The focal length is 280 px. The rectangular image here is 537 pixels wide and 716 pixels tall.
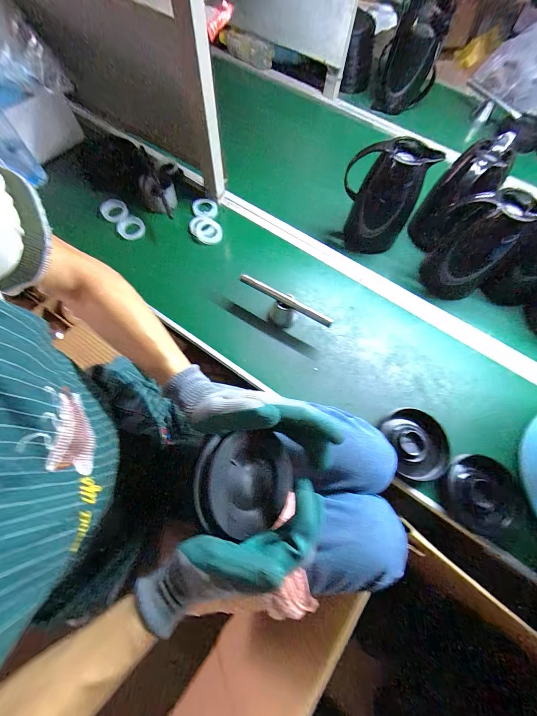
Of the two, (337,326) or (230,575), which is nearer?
(230,575)

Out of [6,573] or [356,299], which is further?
[356,299]

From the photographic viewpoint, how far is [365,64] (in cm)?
86.5

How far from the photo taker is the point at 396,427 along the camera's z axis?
517 millimetres

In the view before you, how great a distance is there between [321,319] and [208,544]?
400mm

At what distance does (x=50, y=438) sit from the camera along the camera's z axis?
0.790ft

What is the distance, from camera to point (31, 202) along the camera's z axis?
0.245 m

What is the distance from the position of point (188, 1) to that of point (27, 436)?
56.6 cm

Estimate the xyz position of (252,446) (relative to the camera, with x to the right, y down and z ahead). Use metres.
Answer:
(-0.018, 0.098, 0.310)

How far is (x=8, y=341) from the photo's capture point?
0.651 ft

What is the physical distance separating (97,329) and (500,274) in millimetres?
752

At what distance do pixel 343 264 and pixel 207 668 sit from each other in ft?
2.768

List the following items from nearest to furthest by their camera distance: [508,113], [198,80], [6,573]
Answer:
[6,573]
[198,80]
[508,113]

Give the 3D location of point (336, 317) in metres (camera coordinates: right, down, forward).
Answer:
(0.147, -0.087, 0.599)

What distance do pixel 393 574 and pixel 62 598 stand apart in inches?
14.97

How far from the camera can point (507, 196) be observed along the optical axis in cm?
49.4

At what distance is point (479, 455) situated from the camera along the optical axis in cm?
48.9

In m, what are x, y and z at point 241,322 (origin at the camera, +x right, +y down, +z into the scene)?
(-0.058, -0.076, 0.589)

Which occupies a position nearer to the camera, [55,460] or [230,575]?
[230,575]

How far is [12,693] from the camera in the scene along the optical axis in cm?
21.8

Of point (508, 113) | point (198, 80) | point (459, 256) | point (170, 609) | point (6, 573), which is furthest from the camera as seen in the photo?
point (508, 113)

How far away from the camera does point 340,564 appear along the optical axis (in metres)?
0.320

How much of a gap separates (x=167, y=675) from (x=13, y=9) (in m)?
1.441
